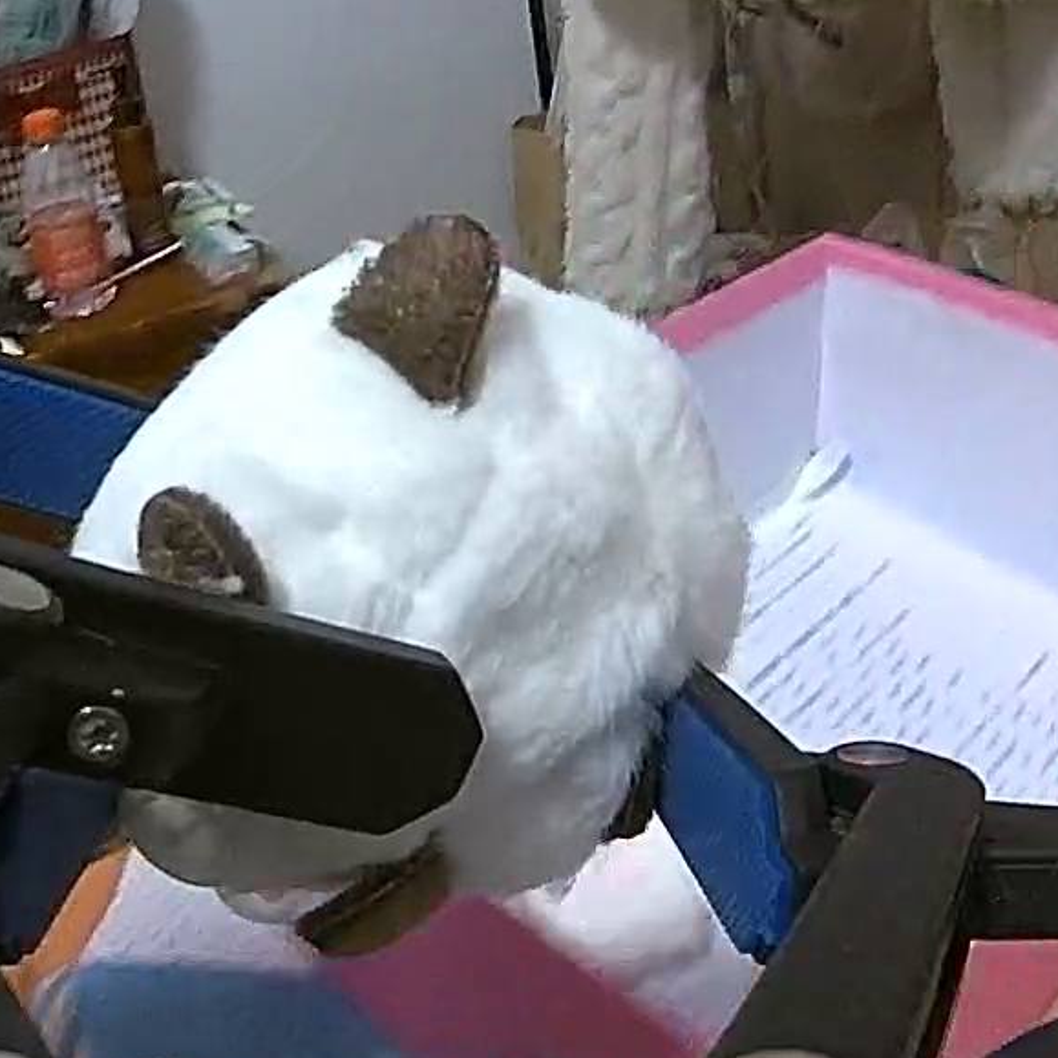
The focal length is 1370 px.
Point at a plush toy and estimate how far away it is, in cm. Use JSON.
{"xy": [446, 452], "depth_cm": 11.9}
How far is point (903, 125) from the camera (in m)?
1.396
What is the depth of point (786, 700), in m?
0.424
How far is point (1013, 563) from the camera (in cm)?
45.6
